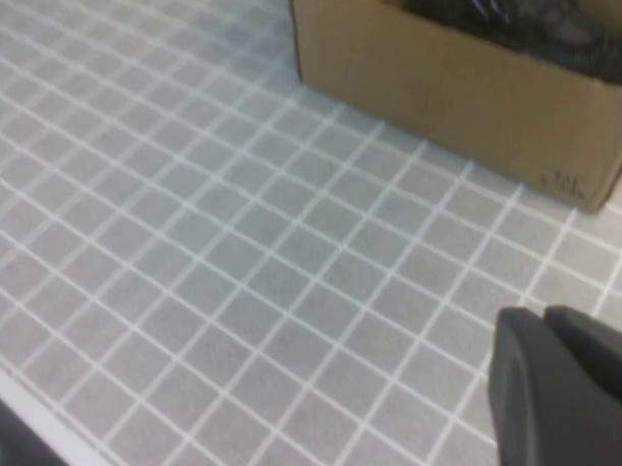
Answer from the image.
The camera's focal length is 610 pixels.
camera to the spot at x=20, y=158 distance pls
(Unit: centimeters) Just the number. 61.7
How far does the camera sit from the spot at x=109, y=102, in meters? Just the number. 0.658
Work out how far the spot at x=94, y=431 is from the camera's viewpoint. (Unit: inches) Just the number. 17.3
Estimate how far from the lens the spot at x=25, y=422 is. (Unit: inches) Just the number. 17.6
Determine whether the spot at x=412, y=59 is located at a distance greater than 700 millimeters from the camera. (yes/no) No.
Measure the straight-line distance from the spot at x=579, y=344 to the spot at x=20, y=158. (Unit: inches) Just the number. 24.7
